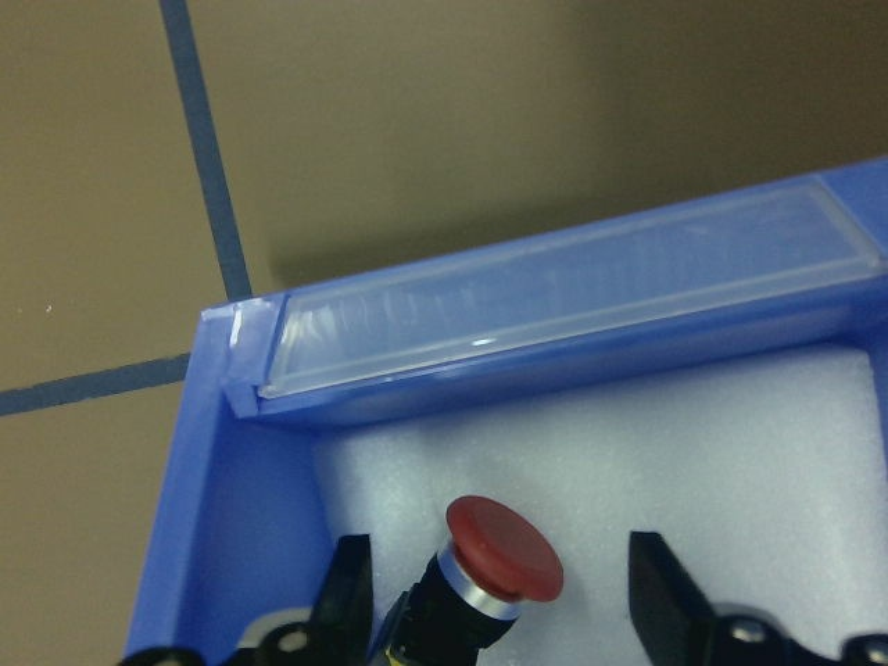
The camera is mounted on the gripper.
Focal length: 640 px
how much further forward from the jaw tips to the red-capped button near [501, 548]
It's 1.6 centimeters.

